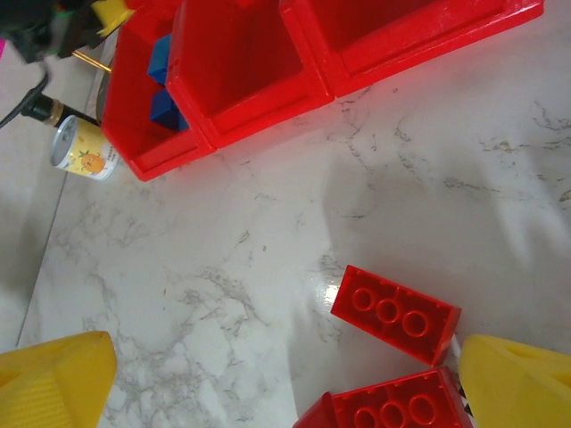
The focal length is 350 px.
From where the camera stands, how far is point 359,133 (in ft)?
0.85

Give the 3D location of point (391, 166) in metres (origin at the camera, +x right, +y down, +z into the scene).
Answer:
(0.071, -0.034, 0.236)

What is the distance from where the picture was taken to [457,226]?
20.2 centimetres

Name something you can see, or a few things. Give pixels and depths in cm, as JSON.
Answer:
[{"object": "red oblong brick", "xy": [396, 313], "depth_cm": 19.2}, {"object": "small round yellow-and-white cup", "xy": [85, 154], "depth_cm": 46.5}]

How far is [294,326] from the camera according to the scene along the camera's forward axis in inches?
9.93

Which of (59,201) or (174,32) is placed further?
(59,201)

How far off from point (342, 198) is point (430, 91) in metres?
0.09

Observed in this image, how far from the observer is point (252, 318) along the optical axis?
27.7cm

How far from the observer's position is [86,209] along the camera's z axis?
20.56 inches

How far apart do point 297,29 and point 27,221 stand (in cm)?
63.5

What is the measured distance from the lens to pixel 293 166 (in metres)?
0.29

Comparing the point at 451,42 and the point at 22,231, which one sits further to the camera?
the point at 22,231

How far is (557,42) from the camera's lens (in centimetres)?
19.3

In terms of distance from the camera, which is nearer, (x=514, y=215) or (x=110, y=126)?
(x=514, y=215)

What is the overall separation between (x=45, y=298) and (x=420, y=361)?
22.47 inches

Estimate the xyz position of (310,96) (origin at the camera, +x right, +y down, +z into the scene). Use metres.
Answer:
(0.018, -0.086, 0.250)

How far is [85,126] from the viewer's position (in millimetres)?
468

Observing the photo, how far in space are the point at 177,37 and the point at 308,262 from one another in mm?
221
